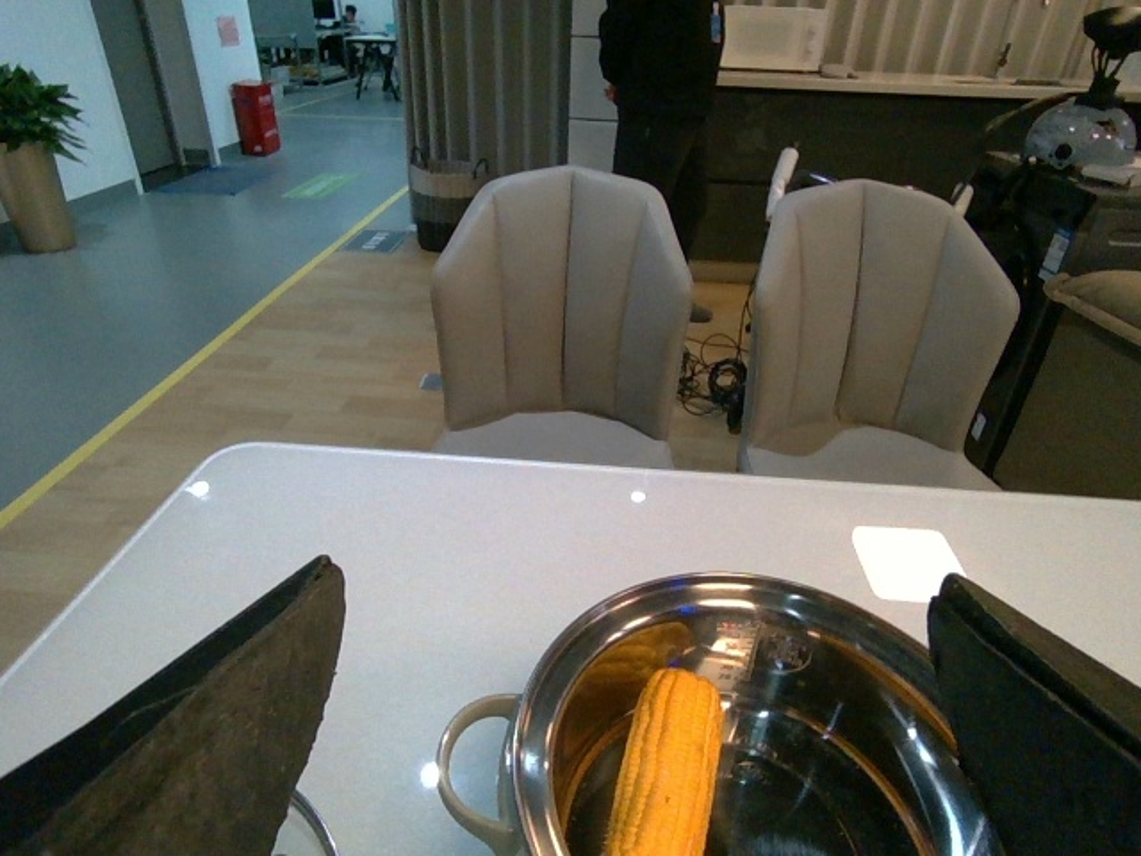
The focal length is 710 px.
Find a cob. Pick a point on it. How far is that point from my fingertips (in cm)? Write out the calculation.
Where the fingertips would meet: pixel (631, 589), depth ~ 10.2 cm
Cob: pixel (664, 798), depth ~ 32.5 cm
Ahead = object depth - fingertip depth = 32.5 - 10.2 = 22.3 cm
Right of the fingertips ~ 3.5 cm
Down from the fingertips ~ 14.3 cm
Distance = sqrt(ahead**2 + right**2 + down**2) = sqrt(22.3**2 + 3.5**2 + 14.3**2) = 26.7 cm
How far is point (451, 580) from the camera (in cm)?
63.8
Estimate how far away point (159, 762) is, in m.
0.063
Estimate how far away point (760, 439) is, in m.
1.409
